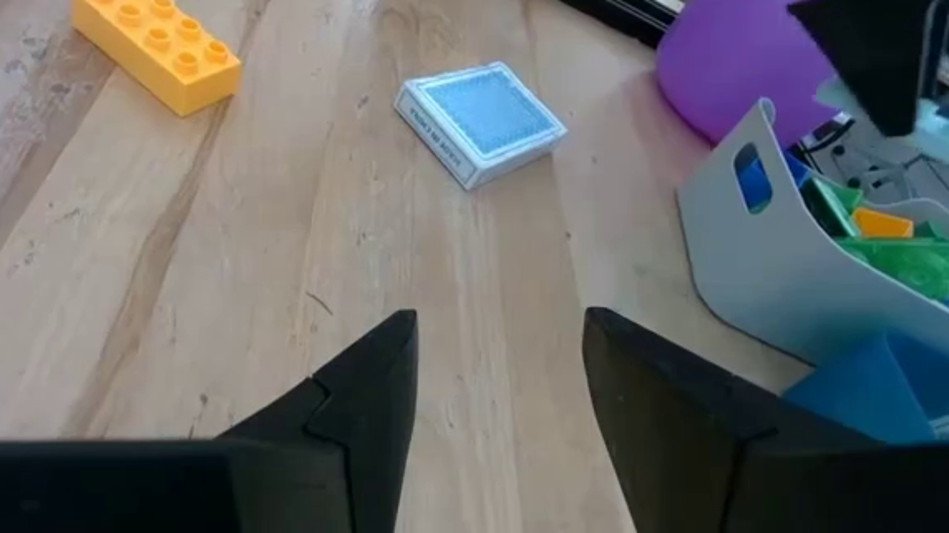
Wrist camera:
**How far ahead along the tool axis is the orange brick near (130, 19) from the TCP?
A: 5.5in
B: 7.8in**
A

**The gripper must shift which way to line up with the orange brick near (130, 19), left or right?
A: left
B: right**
A

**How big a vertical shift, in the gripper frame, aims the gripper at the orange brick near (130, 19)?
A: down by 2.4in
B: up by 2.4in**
B

